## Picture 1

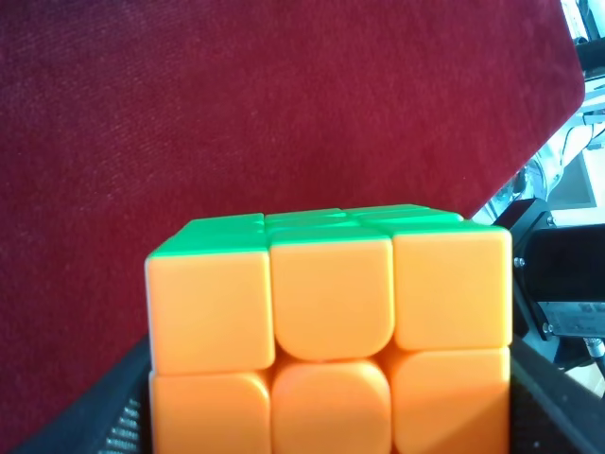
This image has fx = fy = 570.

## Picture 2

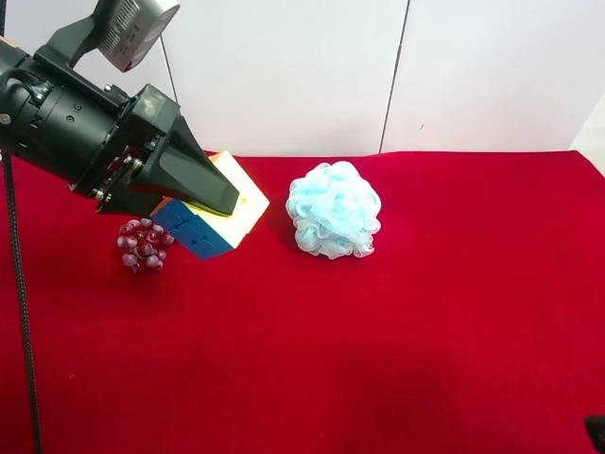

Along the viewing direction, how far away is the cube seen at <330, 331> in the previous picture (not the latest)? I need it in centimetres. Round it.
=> 8 cm
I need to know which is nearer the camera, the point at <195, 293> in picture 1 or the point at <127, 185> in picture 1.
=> the point at <195, 293> in picture 1
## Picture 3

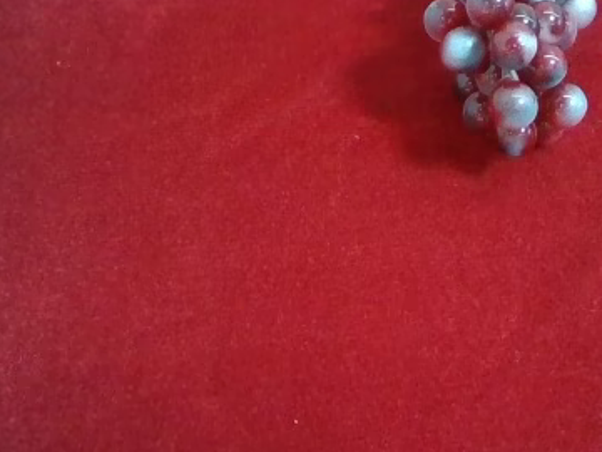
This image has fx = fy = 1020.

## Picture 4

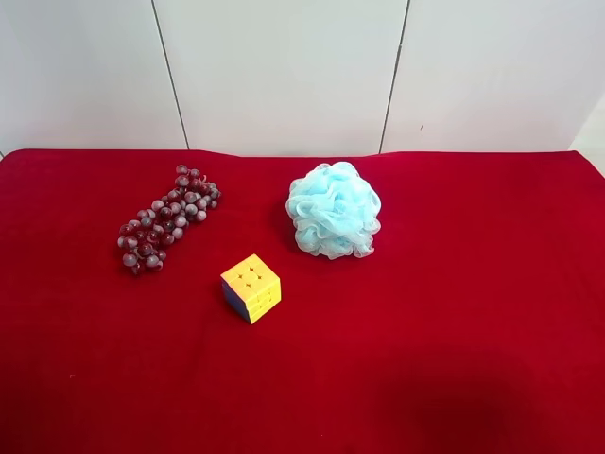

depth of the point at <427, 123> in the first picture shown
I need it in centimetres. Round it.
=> 53 cm
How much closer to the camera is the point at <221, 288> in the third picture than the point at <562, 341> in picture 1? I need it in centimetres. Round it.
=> 17 cm
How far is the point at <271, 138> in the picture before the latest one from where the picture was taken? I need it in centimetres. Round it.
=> 44 cm
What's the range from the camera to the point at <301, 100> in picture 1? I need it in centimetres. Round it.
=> 44 cm
